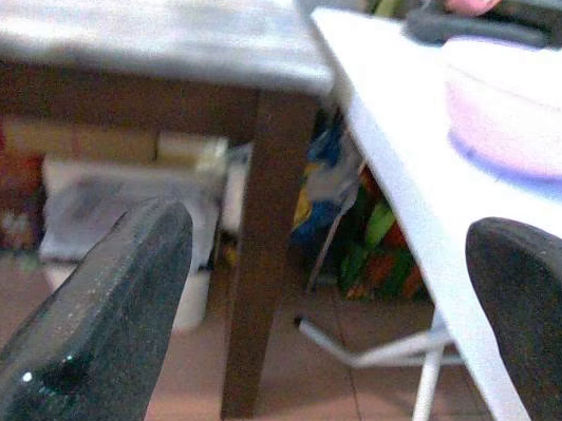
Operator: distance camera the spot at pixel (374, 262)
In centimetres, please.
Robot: 99.0 centimetres
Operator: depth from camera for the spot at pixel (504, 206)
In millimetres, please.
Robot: 256 millimetres
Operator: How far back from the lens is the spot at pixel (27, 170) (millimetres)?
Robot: 963 millimetres
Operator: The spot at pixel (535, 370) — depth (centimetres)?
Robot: 7.5 centimetres
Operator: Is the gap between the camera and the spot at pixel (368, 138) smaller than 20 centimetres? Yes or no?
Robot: No
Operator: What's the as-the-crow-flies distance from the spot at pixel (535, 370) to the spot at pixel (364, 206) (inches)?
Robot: 34.3 inches
